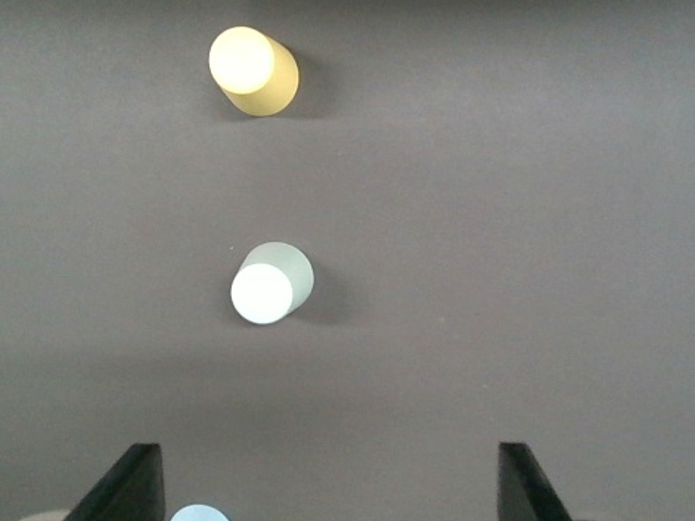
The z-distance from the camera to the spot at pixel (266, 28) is fifty-seven centimetres.
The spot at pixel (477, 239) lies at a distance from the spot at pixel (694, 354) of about twenty-six centimetres.
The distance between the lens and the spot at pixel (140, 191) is sixty centimetres.
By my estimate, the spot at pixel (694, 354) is fifty-nine centimetres from the camera.
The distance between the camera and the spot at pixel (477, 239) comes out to fifty-nine centimetres.
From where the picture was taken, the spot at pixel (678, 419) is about sixty centimetres away.
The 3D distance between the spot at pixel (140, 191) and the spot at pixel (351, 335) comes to twenty-seven centimetres.
